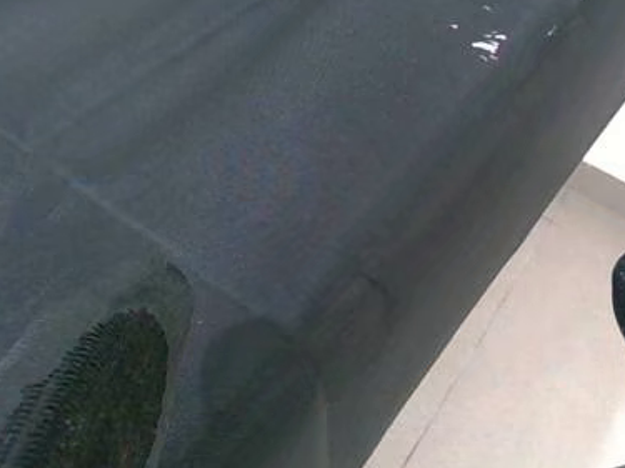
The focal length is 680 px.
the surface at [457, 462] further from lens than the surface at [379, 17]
Yes.
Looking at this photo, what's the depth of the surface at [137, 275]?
0.093 m.
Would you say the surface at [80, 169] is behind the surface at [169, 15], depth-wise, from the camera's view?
No.
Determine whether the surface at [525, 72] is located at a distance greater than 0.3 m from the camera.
No.
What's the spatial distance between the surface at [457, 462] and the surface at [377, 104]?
0.798 m.
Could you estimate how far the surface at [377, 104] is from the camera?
0.187 m.
